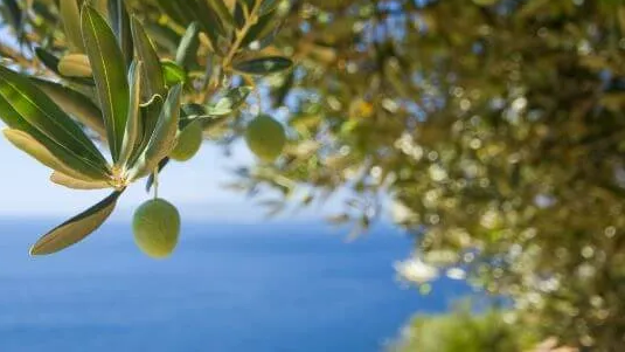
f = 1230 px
### From the camera, how far is the surface at 63,129? Round it.
39 cm

### Tell me if the narrow lanceolate leaf @ 106,75 is nearer to the camera than 90 cm.
yes

### Now determine: the surface at 231,30 or the pale underside of leaf @ 76,227, which is farther from the camera?
the surface at 231,30

### The narrow lanceolate leaf @ 106,75 from the surface at 231,30, distance? Round it.
14 cm

### What's the spatial distance between the pale underside of leaf @ 76,227 and the surface at 63,129? Round it.
3 cm

